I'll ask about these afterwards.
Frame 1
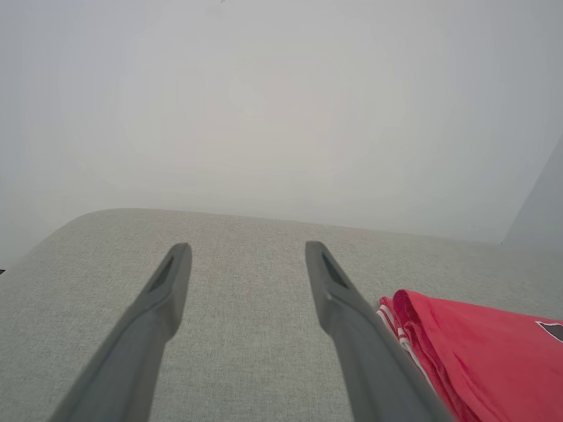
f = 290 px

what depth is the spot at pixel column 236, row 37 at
499 millimeters.
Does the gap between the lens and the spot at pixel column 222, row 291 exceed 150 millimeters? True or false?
True.
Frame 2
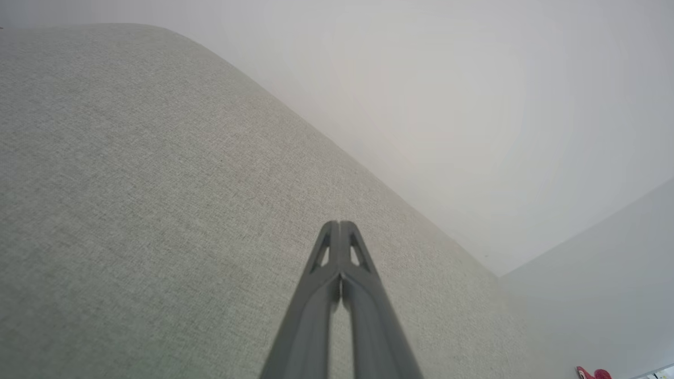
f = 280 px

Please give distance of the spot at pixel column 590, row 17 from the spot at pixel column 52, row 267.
688 millimeters.
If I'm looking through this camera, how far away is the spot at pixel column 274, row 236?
232 millimeters.
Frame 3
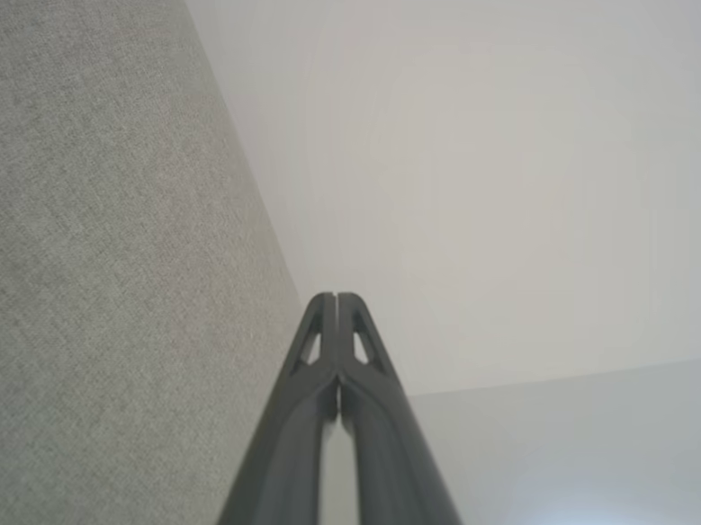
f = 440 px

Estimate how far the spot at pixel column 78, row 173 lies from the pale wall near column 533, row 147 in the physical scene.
487 millimeters.
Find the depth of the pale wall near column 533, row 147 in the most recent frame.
527 millimeters.
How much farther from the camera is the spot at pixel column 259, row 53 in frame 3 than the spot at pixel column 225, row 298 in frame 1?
210 millimeters.
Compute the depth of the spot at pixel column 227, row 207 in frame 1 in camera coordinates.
675 millimeters.
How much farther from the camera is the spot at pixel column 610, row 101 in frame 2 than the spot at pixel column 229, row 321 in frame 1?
206 millimeters.
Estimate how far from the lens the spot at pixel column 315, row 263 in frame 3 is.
686 millimeters.
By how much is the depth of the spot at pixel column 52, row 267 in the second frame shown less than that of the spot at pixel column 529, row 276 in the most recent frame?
493 millimeters.
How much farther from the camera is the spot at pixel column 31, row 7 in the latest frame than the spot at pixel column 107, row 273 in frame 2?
28 millimeters.
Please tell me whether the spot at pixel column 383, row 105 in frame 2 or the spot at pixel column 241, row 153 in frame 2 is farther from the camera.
The spot at pixel column 383, row 105 in frame 2.
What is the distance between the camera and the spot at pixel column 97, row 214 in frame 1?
456 millimeters.
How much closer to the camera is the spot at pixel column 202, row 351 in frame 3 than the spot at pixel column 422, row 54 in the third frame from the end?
275 millimeters.
